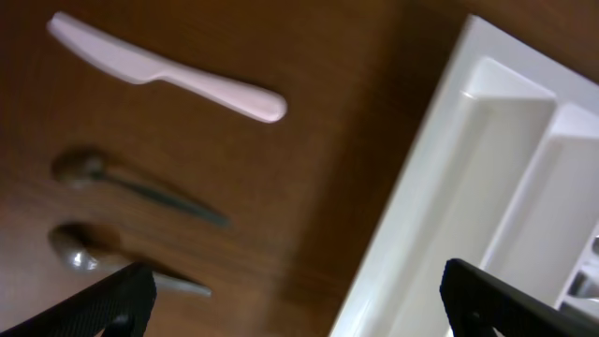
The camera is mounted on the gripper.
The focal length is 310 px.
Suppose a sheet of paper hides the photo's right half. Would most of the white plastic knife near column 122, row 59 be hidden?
no

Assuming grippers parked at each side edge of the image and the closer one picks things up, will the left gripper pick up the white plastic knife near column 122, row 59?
yes

